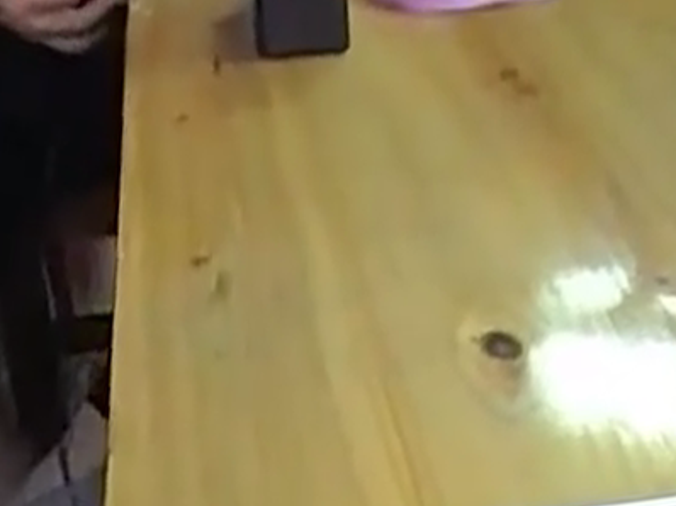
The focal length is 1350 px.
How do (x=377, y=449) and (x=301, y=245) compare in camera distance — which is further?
(x=301, y=245)

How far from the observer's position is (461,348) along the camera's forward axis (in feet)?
1.929

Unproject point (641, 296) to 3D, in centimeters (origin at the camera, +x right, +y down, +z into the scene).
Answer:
(13.9, 2.0, 61.3)

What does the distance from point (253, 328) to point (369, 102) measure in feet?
0.671

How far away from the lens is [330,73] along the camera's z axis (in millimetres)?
835

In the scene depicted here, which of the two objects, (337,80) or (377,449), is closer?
(377,449)

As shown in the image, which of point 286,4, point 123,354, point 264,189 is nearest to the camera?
point 123,354

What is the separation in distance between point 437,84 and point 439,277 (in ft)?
0.617

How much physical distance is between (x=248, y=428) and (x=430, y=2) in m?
0.471

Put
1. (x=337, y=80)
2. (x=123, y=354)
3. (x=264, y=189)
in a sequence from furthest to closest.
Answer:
(x=337, y=80)
(x=264, y=189)
(x=123, y=354)

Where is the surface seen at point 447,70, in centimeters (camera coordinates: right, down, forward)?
(6.6, -11.0, 80.8)

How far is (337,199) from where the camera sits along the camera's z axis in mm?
706

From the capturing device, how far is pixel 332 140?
0.760 metres

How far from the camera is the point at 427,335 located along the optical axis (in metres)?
0.590

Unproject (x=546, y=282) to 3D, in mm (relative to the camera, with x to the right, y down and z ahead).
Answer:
(96, 14, 623)

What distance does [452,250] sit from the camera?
658 mm

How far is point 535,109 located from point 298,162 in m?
0.142

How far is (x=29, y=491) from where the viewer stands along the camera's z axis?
4.295 feet

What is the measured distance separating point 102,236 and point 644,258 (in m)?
1.101

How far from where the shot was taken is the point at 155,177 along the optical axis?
2.667ft

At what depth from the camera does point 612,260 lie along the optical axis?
63.4cm

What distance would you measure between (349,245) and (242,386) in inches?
4.43

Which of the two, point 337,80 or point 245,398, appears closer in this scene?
point 245,398
